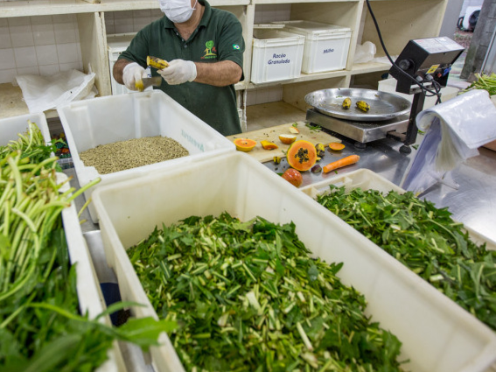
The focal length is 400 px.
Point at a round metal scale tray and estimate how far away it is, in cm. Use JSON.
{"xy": [371, 96], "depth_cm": 144.8}
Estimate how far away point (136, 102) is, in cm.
126.0
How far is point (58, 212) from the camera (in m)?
0.671
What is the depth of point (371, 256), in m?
0.652
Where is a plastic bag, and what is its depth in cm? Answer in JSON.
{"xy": [452, 136], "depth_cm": 89.1}
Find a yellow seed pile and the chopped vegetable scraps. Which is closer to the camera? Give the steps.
Yellow seed pile: pixel (132, 153), depth ≈ 110.0 cm
Chopped vegetable scraps: pixel (256, 302), depth ≈ 65.5 cm
Depths: 65.5 < 110.0
Closer: chopped vegetable scraps
